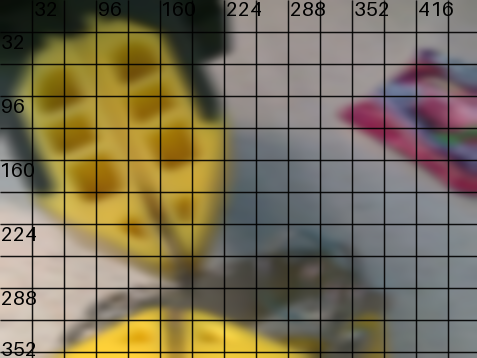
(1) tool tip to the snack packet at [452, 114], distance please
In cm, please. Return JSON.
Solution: {"value_cm": 40.2}
